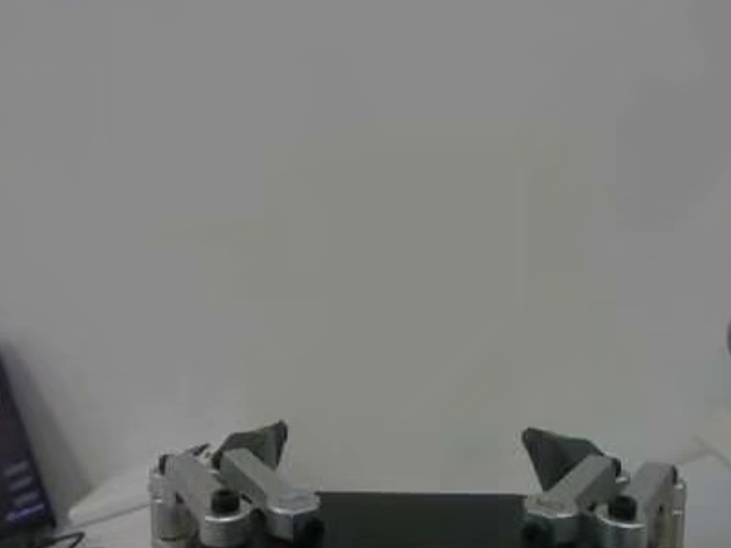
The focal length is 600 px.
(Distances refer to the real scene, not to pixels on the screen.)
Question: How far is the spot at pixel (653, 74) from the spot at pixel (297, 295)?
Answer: Approx. 43.2 centimeters.

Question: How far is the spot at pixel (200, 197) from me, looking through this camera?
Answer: Approx. 69.2 centimeters.

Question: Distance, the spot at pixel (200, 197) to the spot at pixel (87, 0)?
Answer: Approx. 25.1 centimeters.

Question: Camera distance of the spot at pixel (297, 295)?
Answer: Approx. 68.6 centimeters.

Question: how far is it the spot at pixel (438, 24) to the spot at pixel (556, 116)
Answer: Approx. 15.1 centimeters.

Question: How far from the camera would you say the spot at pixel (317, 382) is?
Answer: Approx. 69.5 centimeters.

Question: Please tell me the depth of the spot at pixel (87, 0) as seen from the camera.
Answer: Approx. 68.5 centimeters.

